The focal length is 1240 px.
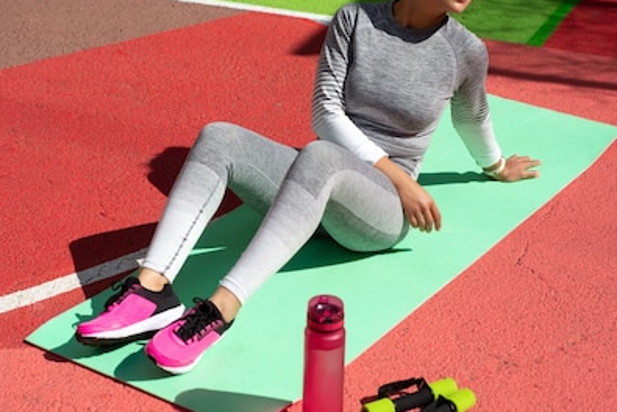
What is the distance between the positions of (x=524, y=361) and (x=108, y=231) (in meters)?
1.97

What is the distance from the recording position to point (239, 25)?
7.84 m

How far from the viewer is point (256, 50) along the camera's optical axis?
24.4ft

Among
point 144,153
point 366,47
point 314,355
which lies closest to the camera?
point 314,355

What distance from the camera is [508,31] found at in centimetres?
788

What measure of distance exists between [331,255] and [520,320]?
2.79ft

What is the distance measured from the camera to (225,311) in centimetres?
449

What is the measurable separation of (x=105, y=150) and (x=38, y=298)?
54.3 inches

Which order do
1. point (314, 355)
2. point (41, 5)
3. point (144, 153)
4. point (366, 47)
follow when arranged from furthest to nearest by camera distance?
point (41, 5)
point (144, 153)
point (366, 47)
point (314, 355)

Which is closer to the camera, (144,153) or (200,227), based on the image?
(200,227)

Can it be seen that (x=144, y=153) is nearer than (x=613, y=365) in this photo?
No

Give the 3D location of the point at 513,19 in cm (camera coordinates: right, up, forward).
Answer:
(132, 121, 807)

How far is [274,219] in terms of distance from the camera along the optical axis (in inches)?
179

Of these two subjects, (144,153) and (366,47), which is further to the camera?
(144,153)

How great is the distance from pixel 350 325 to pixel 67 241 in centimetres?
143

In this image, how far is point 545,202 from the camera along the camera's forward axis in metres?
5.76

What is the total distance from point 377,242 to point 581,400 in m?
1.08

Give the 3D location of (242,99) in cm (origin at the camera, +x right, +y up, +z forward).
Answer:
(-36, 59, 682)

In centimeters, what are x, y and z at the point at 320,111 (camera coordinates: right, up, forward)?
(5, 38, 500)

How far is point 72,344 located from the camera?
467 centimetres

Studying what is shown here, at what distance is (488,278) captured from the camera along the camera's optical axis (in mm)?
5200

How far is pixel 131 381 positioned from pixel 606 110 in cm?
347

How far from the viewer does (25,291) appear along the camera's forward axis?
5090 millimetres
